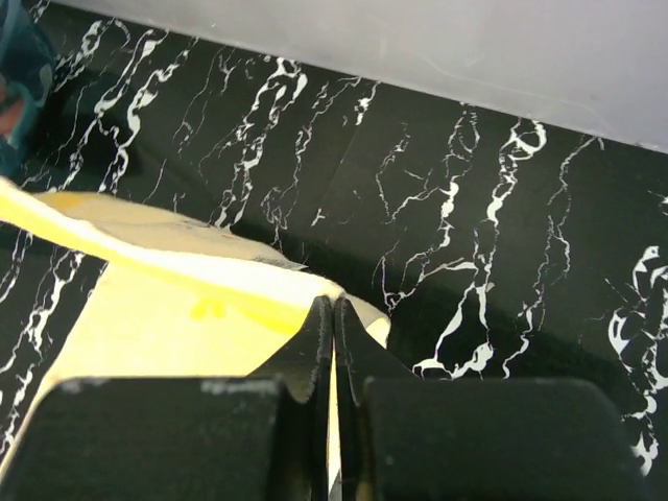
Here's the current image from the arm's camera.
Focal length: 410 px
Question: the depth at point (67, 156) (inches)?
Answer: Estimated at 15.8in.

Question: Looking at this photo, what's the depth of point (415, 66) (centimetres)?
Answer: That's 31.9cm.

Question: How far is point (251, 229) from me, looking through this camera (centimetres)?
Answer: Roughly 33.9cm from the viewpoint.

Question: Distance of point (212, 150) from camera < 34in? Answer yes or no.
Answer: yes

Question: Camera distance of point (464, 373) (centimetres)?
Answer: 27.9cm, roughly.

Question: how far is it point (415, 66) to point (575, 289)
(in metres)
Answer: approx 0.204m

